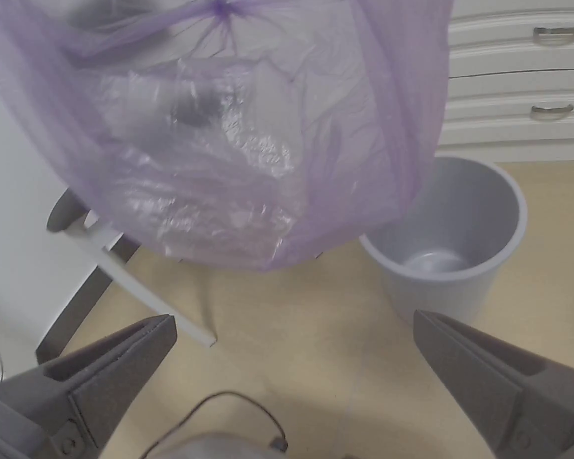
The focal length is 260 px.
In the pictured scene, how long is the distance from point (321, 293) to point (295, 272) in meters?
0.10

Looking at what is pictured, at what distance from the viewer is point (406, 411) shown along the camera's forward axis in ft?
1.17

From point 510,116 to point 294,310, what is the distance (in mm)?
690

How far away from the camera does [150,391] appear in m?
0.56

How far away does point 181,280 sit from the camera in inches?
31.30

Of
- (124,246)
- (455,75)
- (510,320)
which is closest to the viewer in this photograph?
(510,320)

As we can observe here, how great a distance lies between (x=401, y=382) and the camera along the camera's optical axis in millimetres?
392

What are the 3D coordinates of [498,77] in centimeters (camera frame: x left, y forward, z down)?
(-47.2, 40.3, -31.6)

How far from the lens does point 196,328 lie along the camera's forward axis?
1.805 feet

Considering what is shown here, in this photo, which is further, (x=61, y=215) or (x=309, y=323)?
(x=309, y=323)

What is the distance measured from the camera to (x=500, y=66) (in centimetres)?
38.2

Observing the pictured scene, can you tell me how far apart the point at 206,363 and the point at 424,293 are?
508mm

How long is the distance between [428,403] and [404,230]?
303 millimetres

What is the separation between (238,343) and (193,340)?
0.14m

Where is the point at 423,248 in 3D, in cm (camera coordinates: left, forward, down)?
(-28.1, 49.8, 4.5)

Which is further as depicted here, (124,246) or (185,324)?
(124,246)

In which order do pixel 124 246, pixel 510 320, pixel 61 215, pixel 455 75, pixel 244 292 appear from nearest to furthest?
1. pixel 61 215
2. pixel 510 320
3. pixel 455 75
4. pixel 244 292
5. pixel 124 246

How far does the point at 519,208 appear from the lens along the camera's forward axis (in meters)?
0.24

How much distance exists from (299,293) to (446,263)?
32.7 cm

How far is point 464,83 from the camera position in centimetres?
45.2

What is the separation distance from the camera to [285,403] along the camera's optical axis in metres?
0.45

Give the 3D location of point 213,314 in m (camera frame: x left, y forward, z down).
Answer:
(0.191, 0.657, 0.226)

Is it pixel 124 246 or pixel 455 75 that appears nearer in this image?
pixel 455 75
